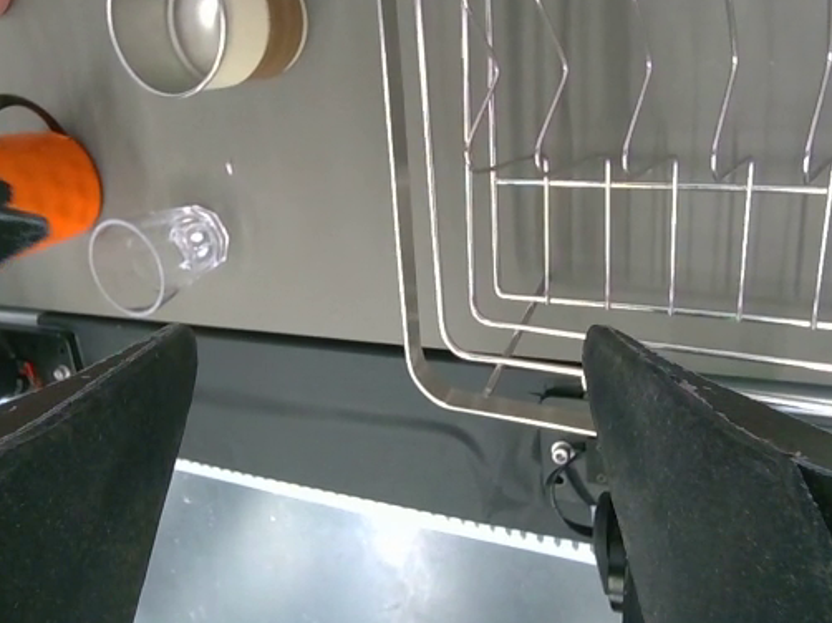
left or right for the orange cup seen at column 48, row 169 left
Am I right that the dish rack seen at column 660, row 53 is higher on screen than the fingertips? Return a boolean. true
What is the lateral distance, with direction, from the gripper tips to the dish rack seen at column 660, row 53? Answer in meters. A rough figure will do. 0.13 meters to the right
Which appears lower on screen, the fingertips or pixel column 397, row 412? pixel column 397, row 412
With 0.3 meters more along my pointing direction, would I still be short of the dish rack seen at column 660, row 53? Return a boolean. false
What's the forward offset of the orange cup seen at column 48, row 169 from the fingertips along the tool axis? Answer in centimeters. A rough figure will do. 25 centimeters
